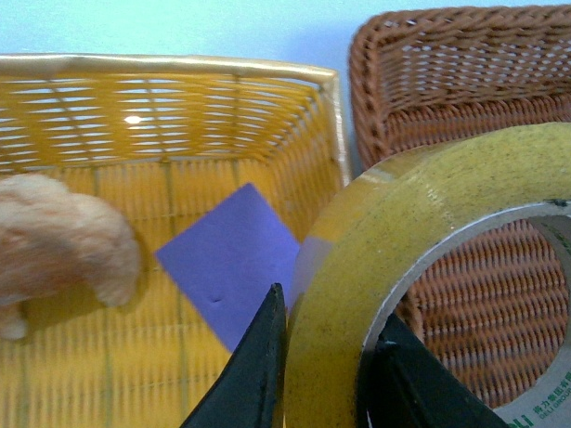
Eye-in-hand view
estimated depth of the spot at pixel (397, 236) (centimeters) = 7.1
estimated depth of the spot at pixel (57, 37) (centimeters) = 24.7
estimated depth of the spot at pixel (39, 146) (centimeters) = 21.1
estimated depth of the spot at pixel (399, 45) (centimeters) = 22.6
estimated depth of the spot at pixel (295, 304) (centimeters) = 8.0
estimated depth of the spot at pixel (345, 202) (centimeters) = 8.7
